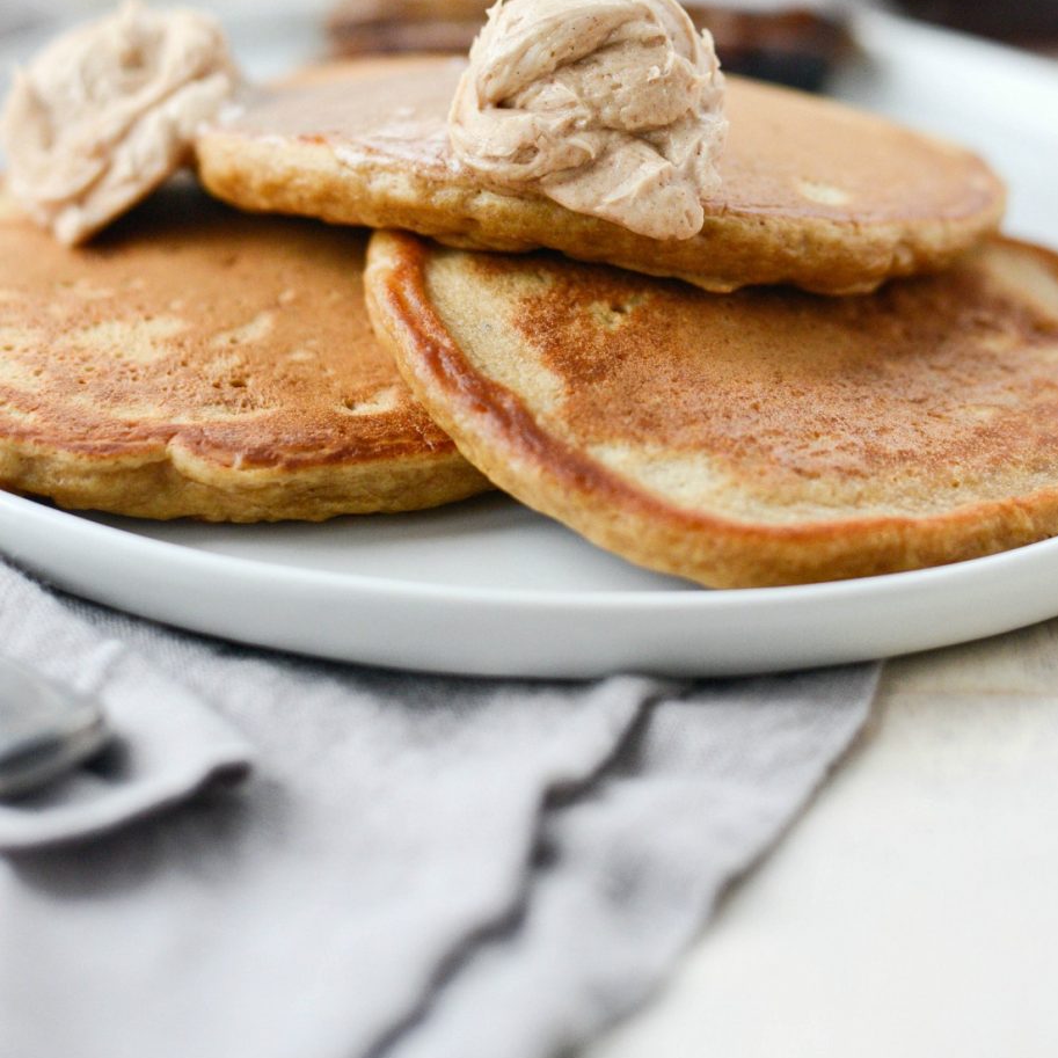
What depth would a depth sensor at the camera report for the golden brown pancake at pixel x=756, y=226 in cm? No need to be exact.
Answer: 39
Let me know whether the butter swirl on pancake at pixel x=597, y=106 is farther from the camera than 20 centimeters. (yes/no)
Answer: yes
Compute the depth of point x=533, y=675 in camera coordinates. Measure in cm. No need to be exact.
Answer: 36
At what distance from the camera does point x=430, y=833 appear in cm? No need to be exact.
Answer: 34
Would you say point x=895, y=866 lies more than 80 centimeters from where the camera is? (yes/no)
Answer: no
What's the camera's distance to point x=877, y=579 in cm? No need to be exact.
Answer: 35
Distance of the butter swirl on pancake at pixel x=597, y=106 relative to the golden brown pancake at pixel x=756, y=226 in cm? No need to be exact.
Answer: 3
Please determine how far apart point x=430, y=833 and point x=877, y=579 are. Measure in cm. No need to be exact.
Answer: 6
